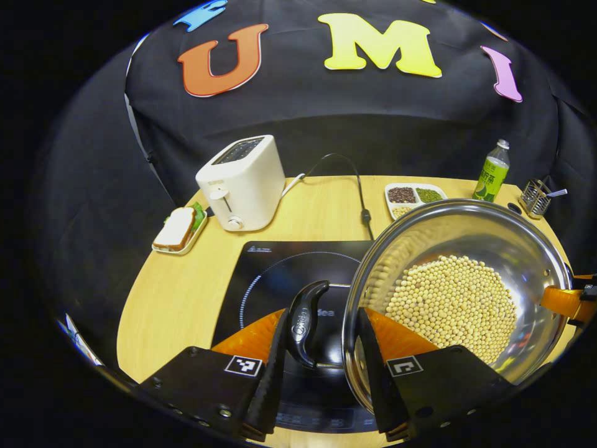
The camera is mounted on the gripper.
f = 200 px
| depth to the spot at pixel 436,163 | 488 millimetres |
| the cooktop located at 282,280 depth value | 256 millimetres |
| the spot at pixel 403,249 range from camera | 170 millimetres |
| range to the spot at pixel 383,142 | 483 millimetres |
| the spot at pixel 305,191 range from camera | 491 millimetres |
| the spot at pixel 216,224 depth (from camera) | 444 millimetres |
| the spot at pixel 391,357 z-depth | 66 millimetres |
| depth of the spot at pixel 170,196 | 686 millimetres |
